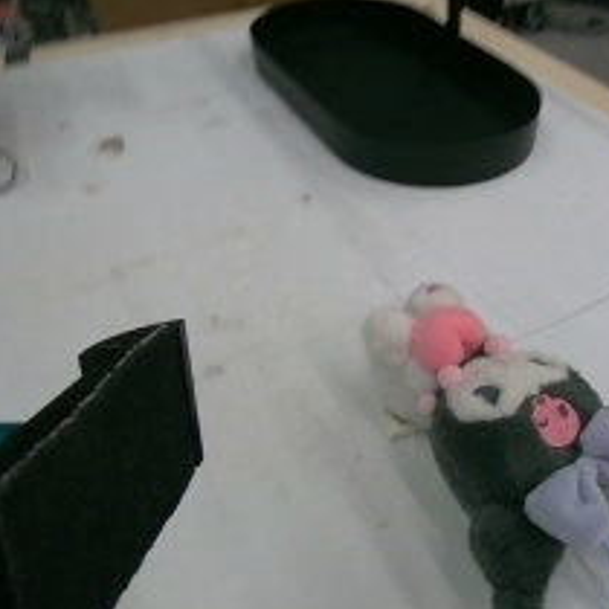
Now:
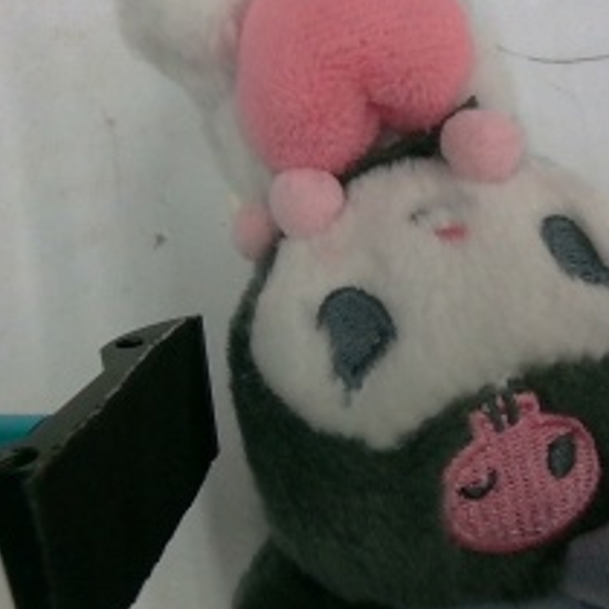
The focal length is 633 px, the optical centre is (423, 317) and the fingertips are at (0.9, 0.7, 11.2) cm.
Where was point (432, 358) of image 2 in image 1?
[514, 391]
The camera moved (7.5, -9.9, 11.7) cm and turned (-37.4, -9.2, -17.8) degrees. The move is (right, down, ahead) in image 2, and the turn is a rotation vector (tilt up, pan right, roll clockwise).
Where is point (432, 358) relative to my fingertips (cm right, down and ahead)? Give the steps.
Same point in image 1: (514, 391)
Lens distortion: small
Without the rotation = (514, 391) rotated by (37.4, 9.2, 17.8) degrees = (685, -7)
Disparity in y = -7 - 358 = -365 px
Pixels from centre = -7 - 317 = -324 px
Depth = (focal length * move down - pixels from centre * move ahead) / disparity = (633 * (-9.9) - (-324) * 11.7) / (-365) = (-6266.7 - (-3790.8)) / (-365) = -2475.9 / (-365) = 6.8 cm
Right of the camera = (x - centre x) * depth / focal length = (432 - 423) * 6.8 / 633 = 0.1 cm
Down from the camera = (y - centre y) * depth / focal length = (358 - 317) * 6.8 / 633 = 0.4 cm
Offset = (right, down, depth) - fingertips = (0.1, 0.4, 6.8) - (0.9, 0.7, 11.2) = (-0.8, -0.3, -4.4) cm
Between the fingers? maybe
